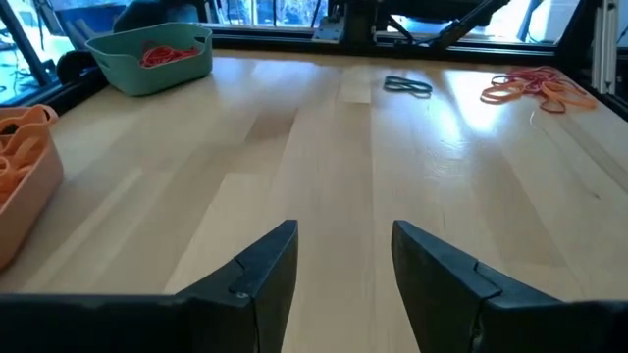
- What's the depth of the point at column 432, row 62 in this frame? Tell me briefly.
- Maybe 539 mm.
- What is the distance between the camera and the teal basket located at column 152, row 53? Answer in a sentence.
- That's 437 mm.
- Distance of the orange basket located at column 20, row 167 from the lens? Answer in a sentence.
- The camera is 251 mm from the orange basket located at column 20, row 167.
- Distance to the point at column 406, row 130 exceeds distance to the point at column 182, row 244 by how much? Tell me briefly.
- Approximately 130 mm.
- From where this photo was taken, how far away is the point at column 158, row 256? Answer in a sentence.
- I'd estimate 226 mm.
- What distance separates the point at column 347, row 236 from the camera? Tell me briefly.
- Approximately 243 mm.
